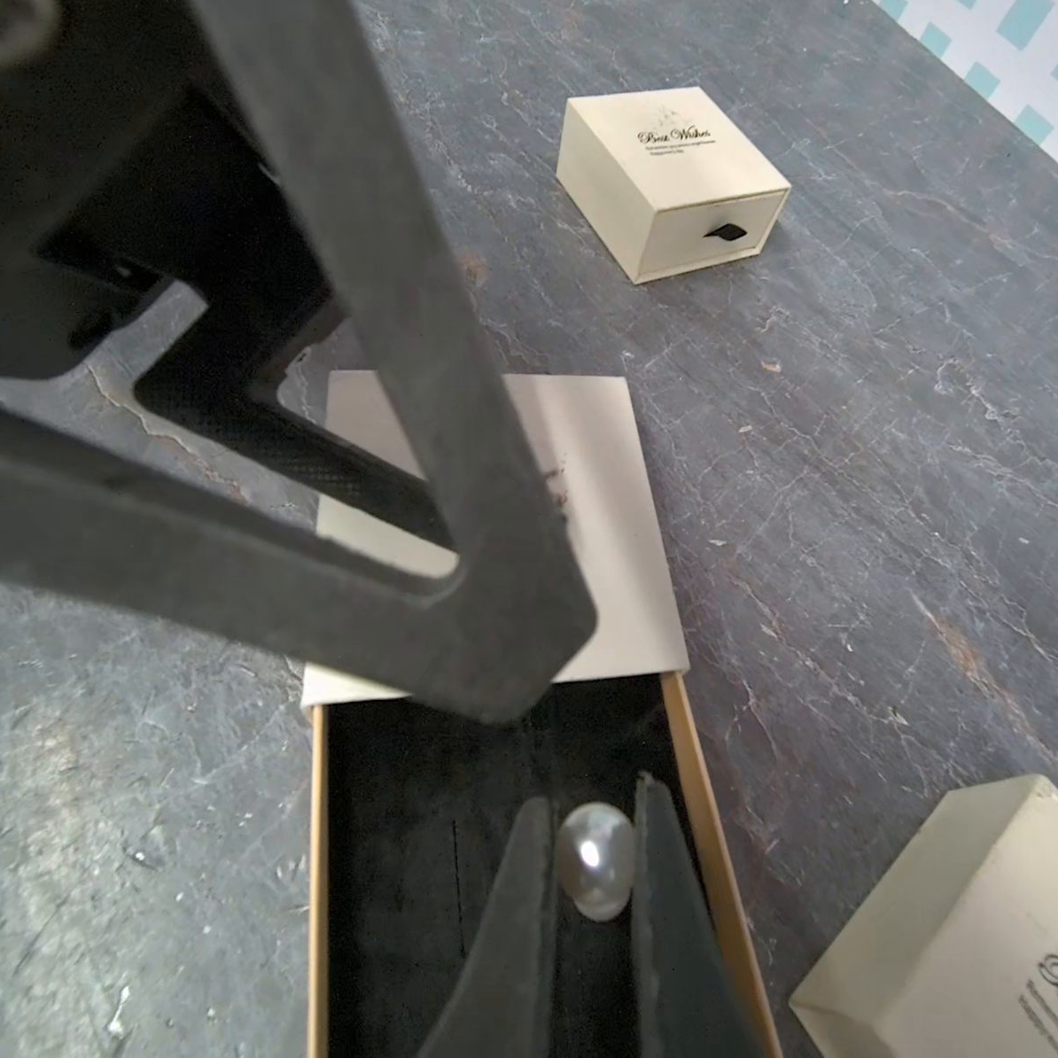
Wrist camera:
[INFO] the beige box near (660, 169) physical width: 3.3 inches.
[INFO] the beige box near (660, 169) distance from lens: 10.2 inches.
